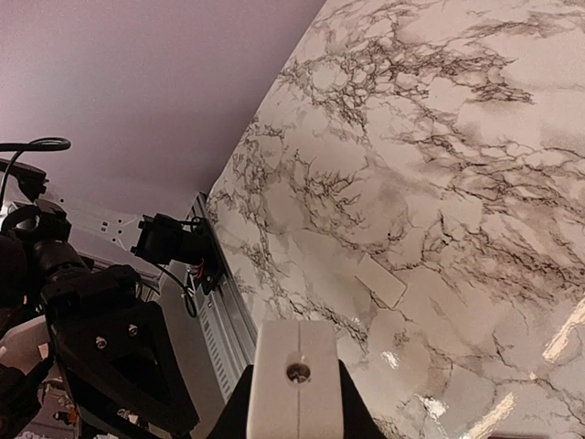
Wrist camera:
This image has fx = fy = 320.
Would you say the spot at pixel 90,12 or the spot at pixel 298,233 is farther from the camera?
A. the spot at pixel 90,12
B. the spot at pixel 298,233
Answer: A
distance camera the spot at pixel 159,113
A. 64.5 cm
B. 129.6 cm
Answer: A
Report the depth value at the spot at pixel 307,368.
A. 3.0 cm
B. 1.4 cm
C. 6.4 cm
Answer: C
